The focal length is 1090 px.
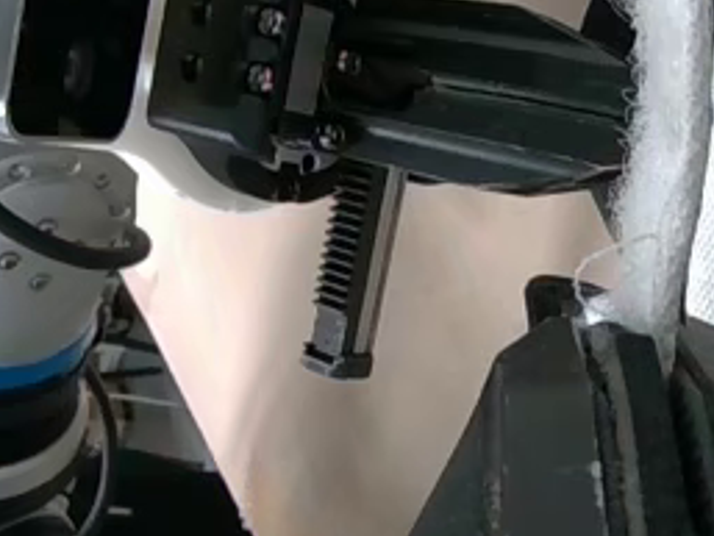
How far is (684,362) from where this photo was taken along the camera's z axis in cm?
7.4

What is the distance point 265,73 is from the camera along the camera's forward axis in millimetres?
187

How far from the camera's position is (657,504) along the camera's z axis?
64mm

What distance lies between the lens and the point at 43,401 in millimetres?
315

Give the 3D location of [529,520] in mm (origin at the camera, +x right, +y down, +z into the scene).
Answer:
(10, 15, 62)

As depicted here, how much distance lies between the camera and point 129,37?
187mm

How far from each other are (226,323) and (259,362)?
0.154 ft

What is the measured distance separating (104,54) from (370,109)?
4.3cm

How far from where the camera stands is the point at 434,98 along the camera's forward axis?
6.95 inches

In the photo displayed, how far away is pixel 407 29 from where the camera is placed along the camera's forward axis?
18.2 centimetres

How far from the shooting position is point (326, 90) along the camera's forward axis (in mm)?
189

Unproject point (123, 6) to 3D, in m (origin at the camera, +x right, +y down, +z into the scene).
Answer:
(-0.038, -0.043, 0.185)

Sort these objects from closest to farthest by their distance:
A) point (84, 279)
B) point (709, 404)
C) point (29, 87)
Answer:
point (709, 404) → point (29, 87) → point (84, 279)

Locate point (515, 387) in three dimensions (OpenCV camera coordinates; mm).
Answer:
(11, 8, 72)

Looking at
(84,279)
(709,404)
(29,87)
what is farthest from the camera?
(84,279)

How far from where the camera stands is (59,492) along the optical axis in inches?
13.78

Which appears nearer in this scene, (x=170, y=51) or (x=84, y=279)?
(x=170, y=51)

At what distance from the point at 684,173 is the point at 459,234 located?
0.651ft

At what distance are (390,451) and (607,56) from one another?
0.167 m

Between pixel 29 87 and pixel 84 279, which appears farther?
pixel 84 279

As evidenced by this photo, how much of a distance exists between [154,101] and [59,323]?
0.392ft

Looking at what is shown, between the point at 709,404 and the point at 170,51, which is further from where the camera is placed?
the point at 170,51

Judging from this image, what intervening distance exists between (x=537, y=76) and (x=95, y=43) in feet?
0.230
